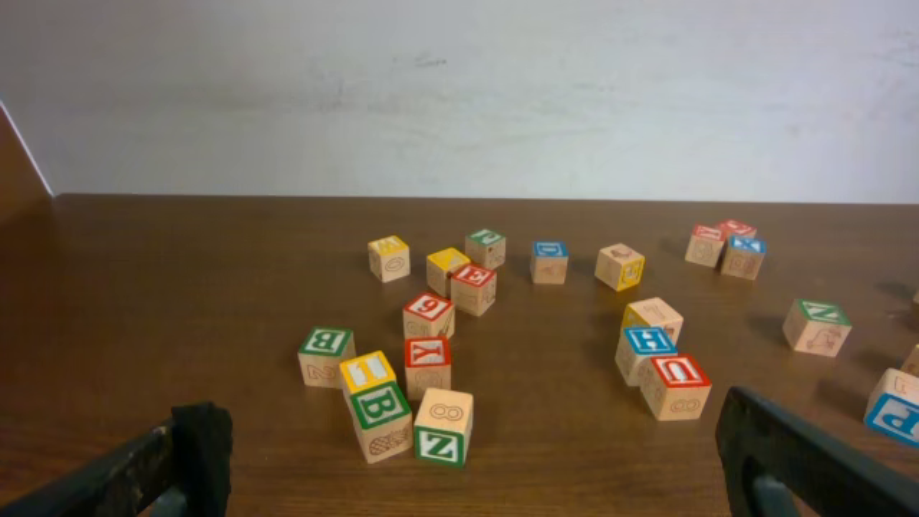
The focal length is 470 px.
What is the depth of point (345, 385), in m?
0.30
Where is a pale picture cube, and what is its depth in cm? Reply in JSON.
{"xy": [326, 349], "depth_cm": 32.1}
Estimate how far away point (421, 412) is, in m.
0.27
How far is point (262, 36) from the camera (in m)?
0.53
